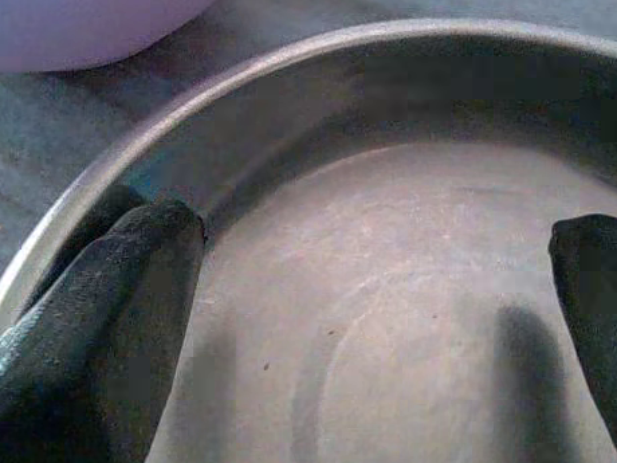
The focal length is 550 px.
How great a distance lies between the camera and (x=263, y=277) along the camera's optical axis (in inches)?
4.58

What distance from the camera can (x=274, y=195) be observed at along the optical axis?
0.400ft

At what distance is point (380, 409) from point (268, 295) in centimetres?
3.2

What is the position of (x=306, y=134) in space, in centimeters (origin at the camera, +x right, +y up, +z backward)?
(0.0, 2.2, -12.0)

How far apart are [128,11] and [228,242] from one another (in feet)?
0.17

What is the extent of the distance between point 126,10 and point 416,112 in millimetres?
66

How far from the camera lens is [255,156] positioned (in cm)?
11.7

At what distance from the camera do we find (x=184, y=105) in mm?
104

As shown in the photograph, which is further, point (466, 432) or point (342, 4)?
point (342, 4)

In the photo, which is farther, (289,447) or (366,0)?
(366,0)

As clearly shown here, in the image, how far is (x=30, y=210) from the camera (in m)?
0.12

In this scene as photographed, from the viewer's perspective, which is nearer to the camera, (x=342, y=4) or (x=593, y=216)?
(x=593, y=216)

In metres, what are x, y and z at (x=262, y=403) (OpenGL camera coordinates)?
(-0.009, -0.032, -0.104)

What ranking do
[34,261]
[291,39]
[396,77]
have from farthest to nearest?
[291,39] → [396,77] → [34,261]

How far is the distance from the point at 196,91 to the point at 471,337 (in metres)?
0.07

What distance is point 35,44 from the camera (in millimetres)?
107

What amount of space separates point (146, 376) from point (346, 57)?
0.240 feet

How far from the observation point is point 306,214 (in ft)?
0.40

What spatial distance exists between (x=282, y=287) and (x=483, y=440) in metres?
0.05

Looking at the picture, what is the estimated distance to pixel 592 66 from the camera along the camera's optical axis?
0.11 metres

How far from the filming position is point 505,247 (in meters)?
0.12

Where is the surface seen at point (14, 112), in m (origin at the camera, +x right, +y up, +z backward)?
(-0.074, 0.030, -0.136)

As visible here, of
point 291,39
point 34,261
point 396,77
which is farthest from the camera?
point 291,39
